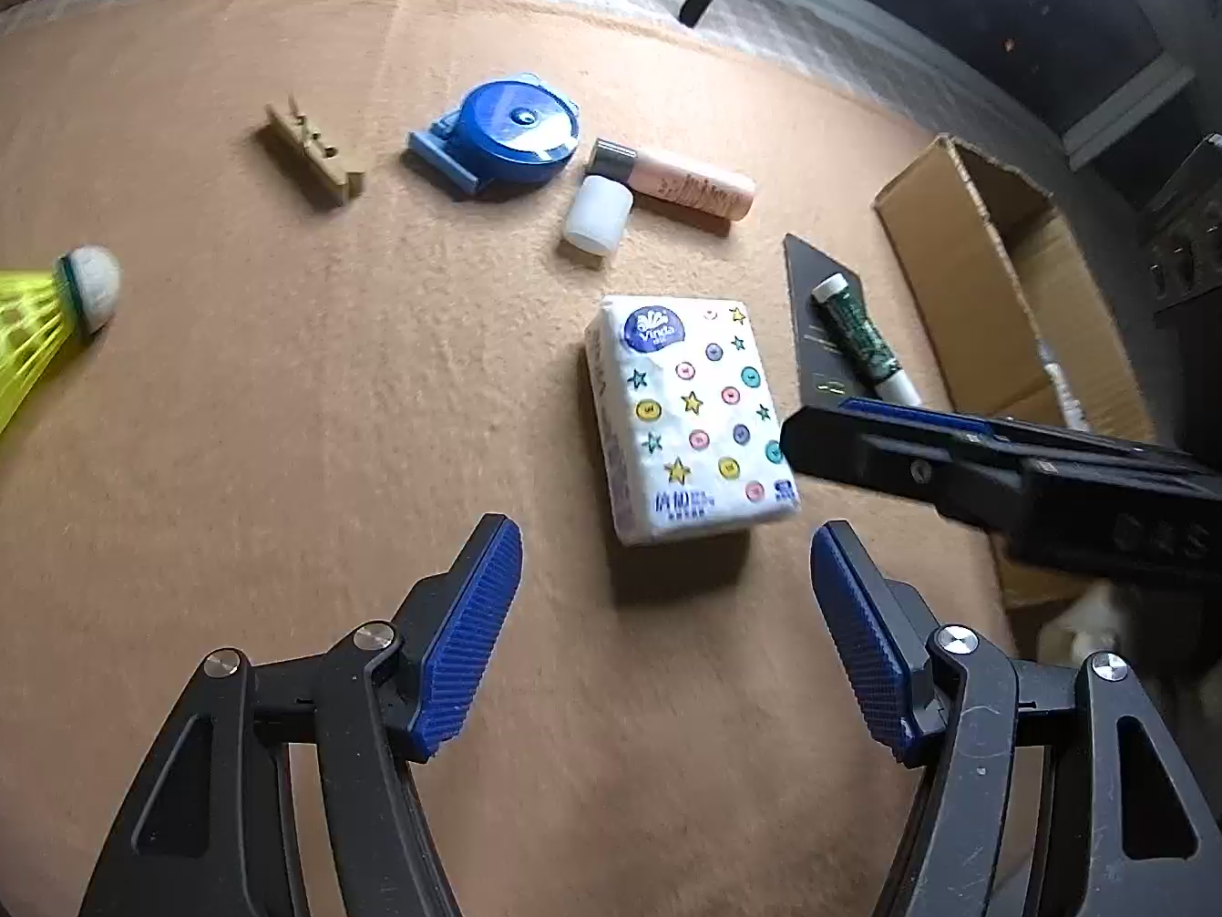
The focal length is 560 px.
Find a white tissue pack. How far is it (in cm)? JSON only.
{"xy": [687, 417], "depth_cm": 17.0}
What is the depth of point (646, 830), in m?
0.136
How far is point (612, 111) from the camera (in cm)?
25.9
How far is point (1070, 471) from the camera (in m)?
0.081
